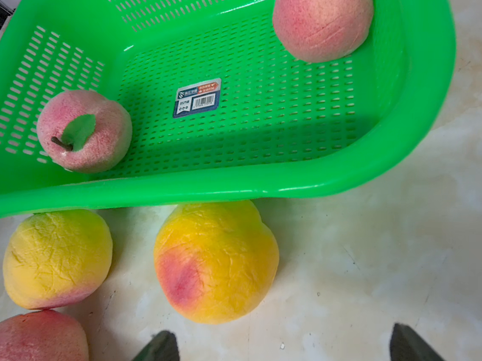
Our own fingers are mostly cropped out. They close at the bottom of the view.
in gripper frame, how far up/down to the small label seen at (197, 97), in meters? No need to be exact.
0.03 m up

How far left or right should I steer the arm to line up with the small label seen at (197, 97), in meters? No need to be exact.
0.09 m to the left

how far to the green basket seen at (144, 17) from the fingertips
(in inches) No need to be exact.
15 in

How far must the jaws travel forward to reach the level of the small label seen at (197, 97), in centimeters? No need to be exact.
24 cm

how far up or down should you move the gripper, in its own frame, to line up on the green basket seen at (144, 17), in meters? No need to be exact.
0.10 m up

